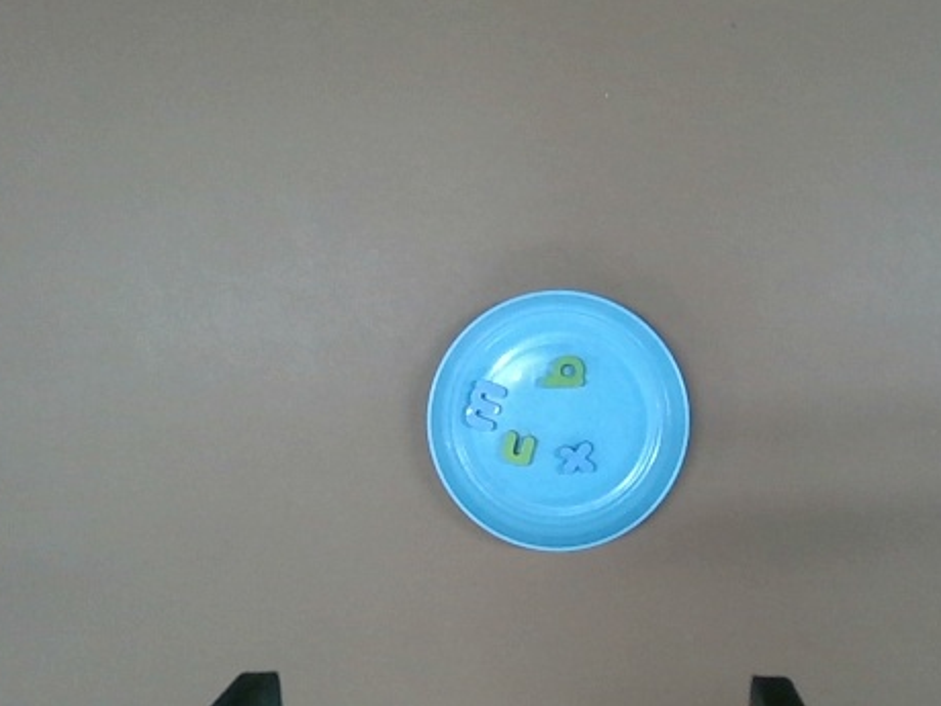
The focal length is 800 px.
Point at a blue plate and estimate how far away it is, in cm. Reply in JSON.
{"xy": [541, 414], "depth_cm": 62.3}
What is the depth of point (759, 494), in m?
0.638
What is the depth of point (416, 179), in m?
0.613
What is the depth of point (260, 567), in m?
0.636
